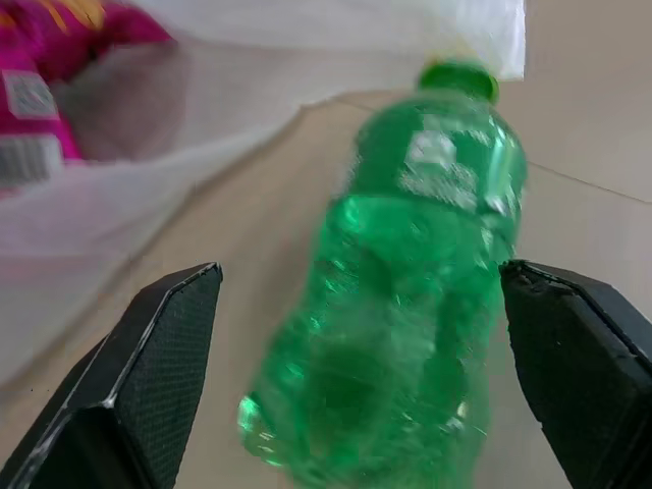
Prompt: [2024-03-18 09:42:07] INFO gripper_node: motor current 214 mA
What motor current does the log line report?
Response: The log line reports a motor current of 214 mA.

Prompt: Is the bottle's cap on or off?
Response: The cap is on.

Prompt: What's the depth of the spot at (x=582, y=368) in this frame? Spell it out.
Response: seven centimetres

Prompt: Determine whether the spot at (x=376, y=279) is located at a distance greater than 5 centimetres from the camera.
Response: yes

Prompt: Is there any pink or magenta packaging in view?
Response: Yes, at the upper left.

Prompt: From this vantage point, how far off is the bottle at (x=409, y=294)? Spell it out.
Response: ten centimetres

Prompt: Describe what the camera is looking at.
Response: A green plastic bottle lies on a beige tiled floor between the two dark jaws of a gripper. Behind it is a white, translucent plastic bag or sheet, with shiny magenta packaging at the upper left.

